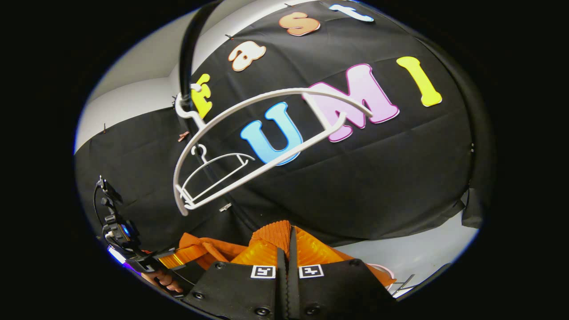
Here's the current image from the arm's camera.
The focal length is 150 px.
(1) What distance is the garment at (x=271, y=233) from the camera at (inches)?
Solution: 5in or so.
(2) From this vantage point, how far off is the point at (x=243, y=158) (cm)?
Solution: Around 84cm.
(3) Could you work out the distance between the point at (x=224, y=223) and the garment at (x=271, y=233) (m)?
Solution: About 1.10m, straight-line.
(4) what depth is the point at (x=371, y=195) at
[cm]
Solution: It's roughly 62cm from the lens.
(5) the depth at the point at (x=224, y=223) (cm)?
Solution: I'd say 98cm.
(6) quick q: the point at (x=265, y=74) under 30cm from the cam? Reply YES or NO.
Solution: NO
